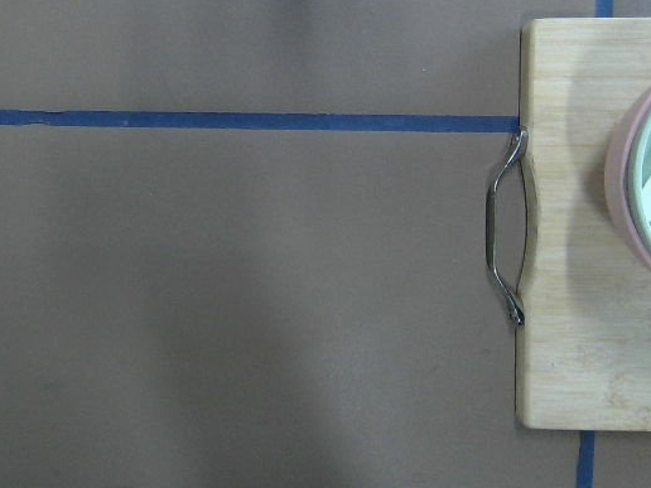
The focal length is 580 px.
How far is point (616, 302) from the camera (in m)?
0.336
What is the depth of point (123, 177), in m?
0.368
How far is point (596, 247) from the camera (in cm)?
33.5
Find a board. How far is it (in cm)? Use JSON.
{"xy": [591, 342], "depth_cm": 33.8}
